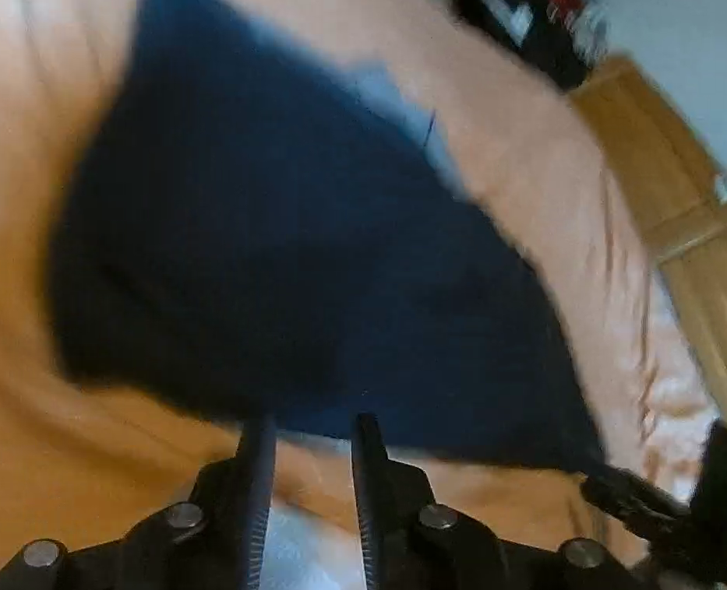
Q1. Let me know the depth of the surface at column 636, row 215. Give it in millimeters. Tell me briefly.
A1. That's 1345 mm.

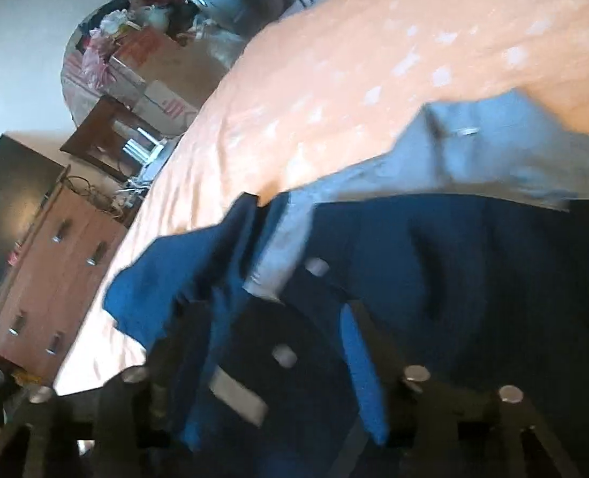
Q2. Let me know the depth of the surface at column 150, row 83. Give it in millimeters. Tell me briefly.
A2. That's 1392 mm.

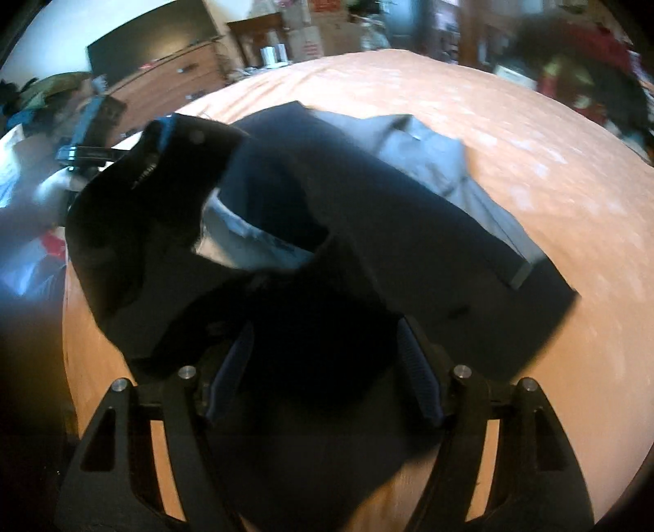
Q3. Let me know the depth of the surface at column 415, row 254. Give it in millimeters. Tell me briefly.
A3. That's 181 mm.

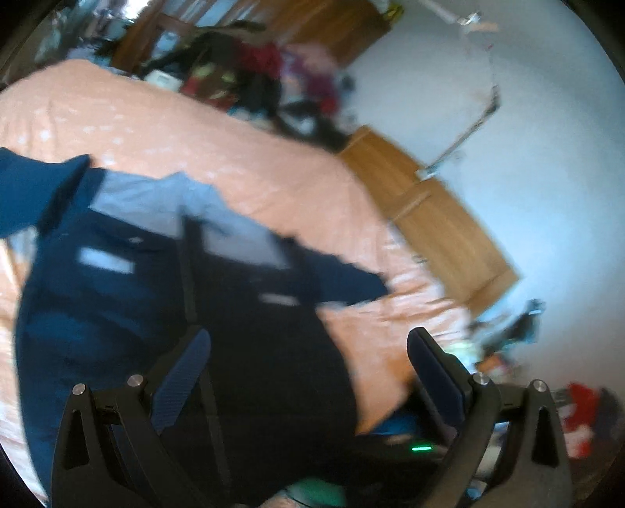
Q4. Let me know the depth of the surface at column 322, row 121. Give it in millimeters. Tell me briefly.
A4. That's 1633 mm.

